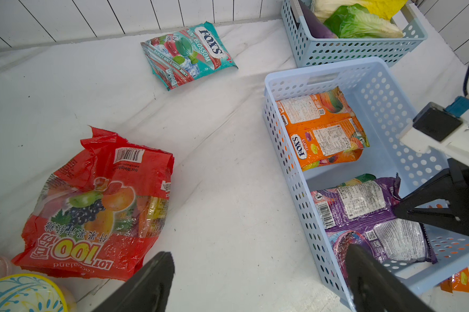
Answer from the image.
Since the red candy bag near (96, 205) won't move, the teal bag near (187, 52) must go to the left in the image to meet it.
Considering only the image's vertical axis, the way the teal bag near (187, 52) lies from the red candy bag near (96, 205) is up.
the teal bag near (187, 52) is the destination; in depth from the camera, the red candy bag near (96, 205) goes farther
